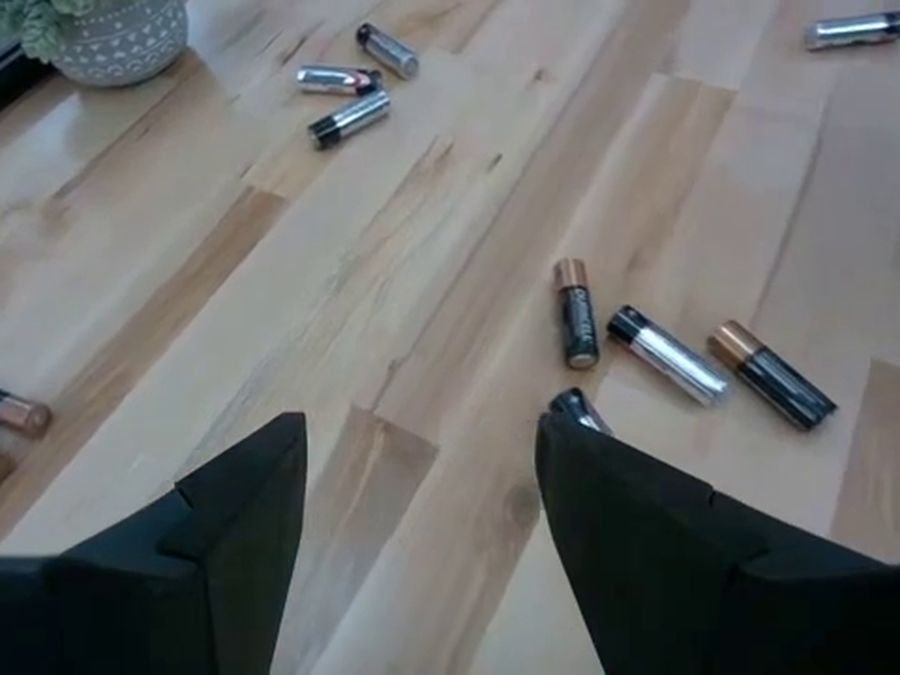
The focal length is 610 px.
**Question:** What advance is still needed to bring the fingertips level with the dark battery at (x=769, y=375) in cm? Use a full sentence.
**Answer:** In the pointing direction, the distance still to close between the jaws and the dark battery at (x=769, y=375) is 11.9 centimetres.

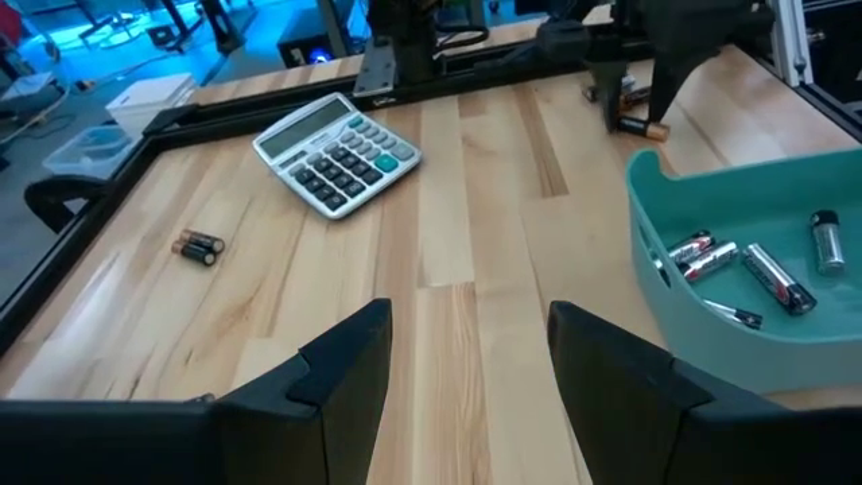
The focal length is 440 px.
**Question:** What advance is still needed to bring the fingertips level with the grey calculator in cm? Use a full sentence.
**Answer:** In the pointing direction, the distance still to close between the jaws and the grey calculator is 36.8 centimetres.

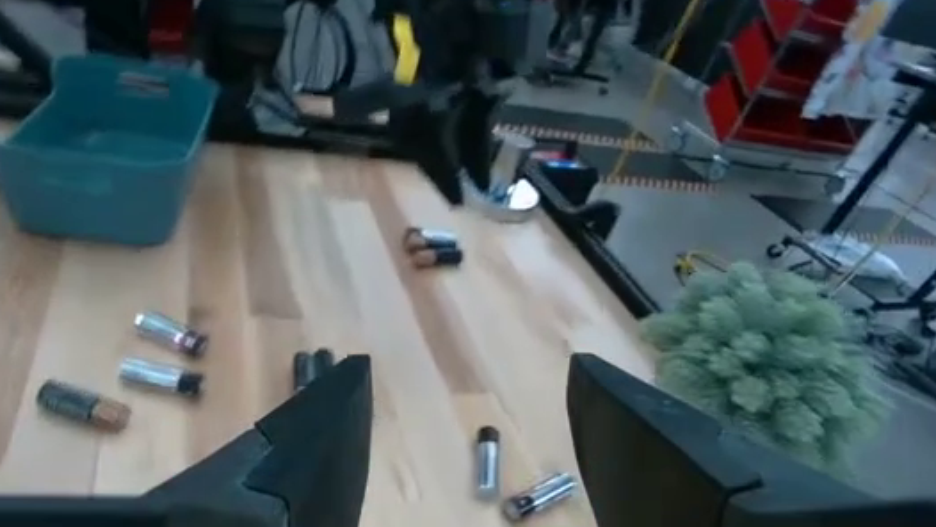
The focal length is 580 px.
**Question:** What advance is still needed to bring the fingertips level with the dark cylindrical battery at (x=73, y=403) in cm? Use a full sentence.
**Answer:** In the pointing direction, the distance still to close between the jaws and the dark cylindrical battery at (x=73, y=403) is 17.6 centimetres.

